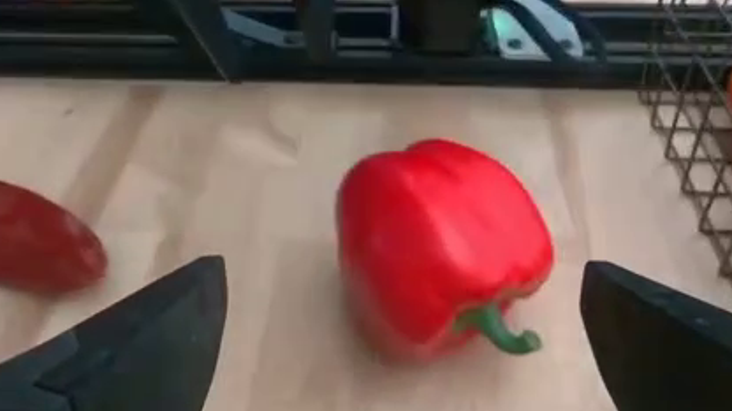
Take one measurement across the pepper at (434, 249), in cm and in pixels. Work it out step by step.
True size ≈ 7.4 cm
Edges: (341, 256), (551, 241)
Size in the image = √((551 − 341)² + (256 − 241)²) = 211 px
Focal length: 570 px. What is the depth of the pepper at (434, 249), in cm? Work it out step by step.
Depth = focal length × true size ÷ size in the image = 570 × 7.4 ÷ 211 = 20.0 cm
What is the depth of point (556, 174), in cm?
30.1
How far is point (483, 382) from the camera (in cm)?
22.1
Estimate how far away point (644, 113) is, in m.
0.336
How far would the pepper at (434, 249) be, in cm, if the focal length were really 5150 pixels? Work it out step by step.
Depth = focal length × true size ÷ size in the image = 5150 × 7.4 ÷ 211 = 180.6 cm
